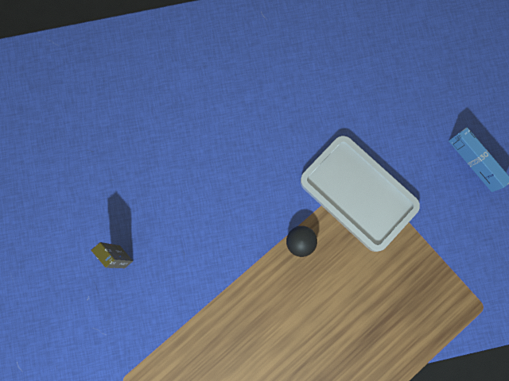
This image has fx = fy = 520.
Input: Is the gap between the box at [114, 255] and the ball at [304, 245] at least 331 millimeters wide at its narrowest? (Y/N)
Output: N
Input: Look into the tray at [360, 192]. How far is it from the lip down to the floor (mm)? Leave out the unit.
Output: 8
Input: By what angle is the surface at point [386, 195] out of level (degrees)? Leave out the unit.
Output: 0
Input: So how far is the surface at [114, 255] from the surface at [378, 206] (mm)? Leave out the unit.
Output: 335
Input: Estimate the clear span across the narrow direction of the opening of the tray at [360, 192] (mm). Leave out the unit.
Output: 74
